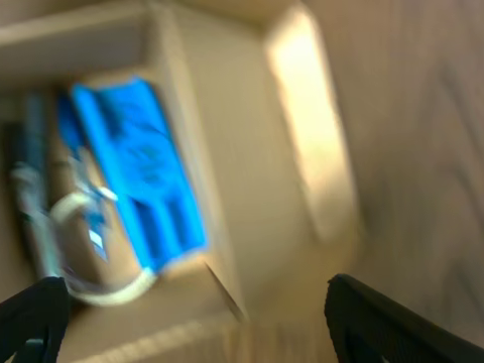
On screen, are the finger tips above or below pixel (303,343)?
Above.
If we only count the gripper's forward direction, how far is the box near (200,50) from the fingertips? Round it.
15 cm.
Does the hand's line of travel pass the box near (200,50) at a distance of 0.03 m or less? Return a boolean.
false
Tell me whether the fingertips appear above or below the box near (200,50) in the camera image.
Below.
